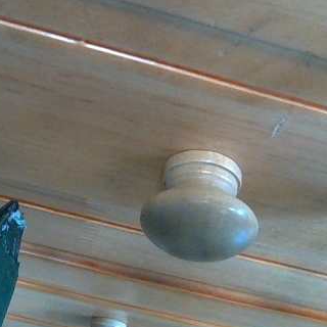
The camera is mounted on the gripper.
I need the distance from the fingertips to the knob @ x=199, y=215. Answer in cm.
Around 2.1 cm.

